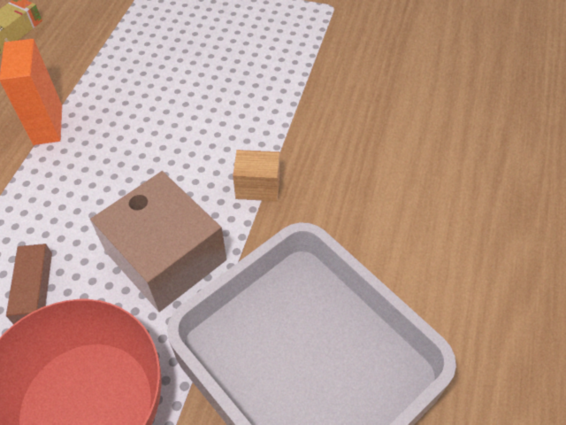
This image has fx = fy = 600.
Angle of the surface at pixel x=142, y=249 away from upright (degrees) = 90
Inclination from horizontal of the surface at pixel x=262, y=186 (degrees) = 90
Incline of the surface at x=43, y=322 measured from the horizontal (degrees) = 80
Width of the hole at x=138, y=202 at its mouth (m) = 0.017
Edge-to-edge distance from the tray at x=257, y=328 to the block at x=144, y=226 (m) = 0.027
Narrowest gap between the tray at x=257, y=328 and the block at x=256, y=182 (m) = 0.056
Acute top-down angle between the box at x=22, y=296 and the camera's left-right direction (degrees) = 84
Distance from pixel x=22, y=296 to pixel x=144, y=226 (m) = 0.120
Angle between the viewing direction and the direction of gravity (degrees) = 35
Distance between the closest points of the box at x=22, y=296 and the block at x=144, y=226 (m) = 0.048
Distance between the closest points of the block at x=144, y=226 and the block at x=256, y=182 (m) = 0.050
